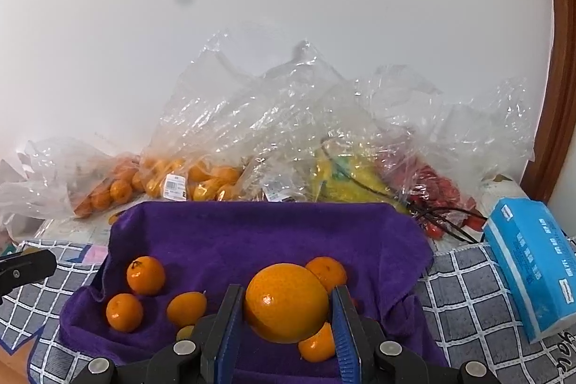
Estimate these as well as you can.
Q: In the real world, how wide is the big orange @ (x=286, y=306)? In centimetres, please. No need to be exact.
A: about 3 cm
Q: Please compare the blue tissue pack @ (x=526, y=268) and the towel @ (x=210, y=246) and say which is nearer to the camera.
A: the blue tissue pack
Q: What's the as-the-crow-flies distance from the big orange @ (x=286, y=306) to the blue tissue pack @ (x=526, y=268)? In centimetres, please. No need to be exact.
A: about 27 cm
